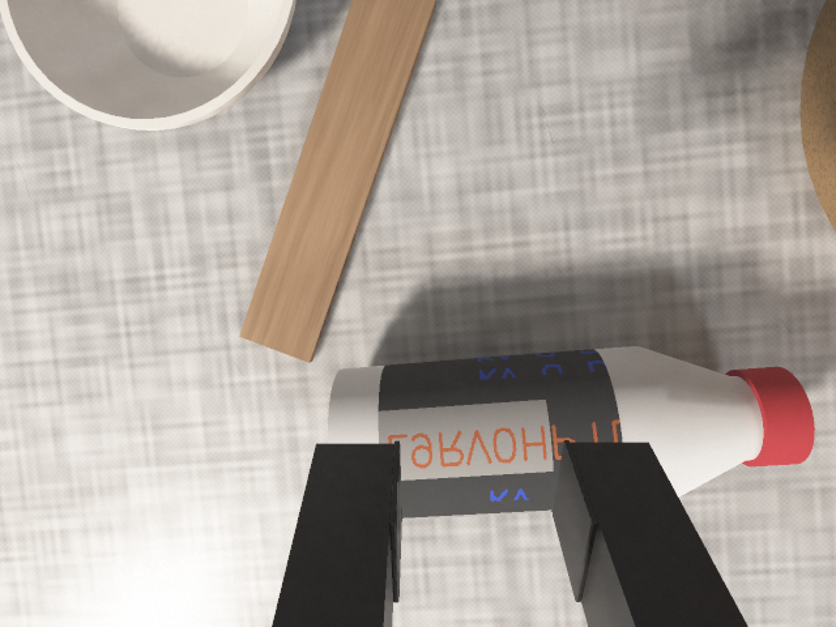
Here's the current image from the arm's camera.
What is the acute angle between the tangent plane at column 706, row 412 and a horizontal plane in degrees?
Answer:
32
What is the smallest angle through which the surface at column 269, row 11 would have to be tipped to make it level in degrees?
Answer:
38
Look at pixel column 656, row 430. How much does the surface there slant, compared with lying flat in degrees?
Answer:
12
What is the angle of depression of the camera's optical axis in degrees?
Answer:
85
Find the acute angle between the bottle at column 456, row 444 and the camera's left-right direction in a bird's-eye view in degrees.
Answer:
5
